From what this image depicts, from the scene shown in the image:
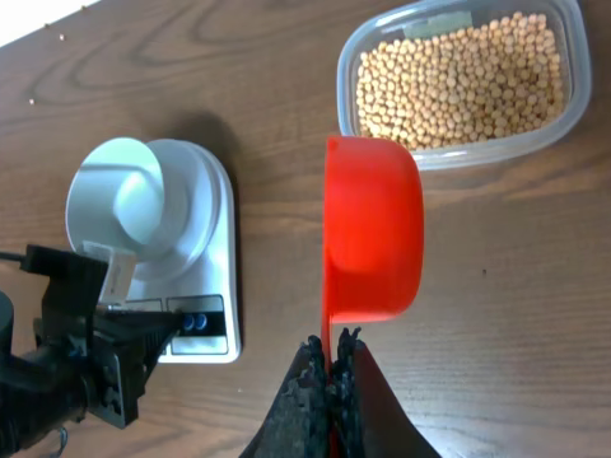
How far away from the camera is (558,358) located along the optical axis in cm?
28.3

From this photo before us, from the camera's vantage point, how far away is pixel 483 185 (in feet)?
1.052

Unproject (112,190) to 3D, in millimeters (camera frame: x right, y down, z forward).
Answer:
(-191, -39, 417)

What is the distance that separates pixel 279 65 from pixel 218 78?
0.075 meters

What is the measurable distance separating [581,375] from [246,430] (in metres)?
0.277

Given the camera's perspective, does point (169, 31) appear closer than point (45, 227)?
Yes

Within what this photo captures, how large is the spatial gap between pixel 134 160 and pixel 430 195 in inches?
10.79

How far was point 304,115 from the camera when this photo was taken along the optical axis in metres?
0.398

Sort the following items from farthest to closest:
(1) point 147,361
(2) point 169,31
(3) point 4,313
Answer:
(2) point 169,31, (1) point 147,361, (3) point 4,313

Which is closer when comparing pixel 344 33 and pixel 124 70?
pixel 344 33

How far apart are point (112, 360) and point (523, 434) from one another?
0.968 ft

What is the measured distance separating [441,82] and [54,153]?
1.633ft

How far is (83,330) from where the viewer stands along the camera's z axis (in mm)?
299

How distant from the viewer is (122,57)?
0.520 metres

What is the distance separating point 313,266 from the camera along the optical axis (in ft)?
1.220

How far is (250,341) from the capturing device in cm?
38.8

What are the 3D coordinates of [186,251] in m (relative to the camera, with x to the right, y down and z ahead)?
(-0.110, 0.021, 0.387)

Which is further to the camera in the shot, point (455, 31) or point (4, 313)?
point (455, 31)

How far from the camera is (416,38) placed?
30.4 centimetres

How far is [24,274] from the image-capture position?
0.540 meters

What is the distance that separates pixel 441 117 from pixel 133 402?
30.5cm

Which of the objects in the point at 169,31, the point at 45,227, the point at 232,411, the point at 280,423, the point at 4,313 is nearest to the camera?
the point at 280,423

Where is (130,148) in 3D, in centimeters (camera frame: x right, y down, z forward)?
(-15.8, -7.3, 38.0)
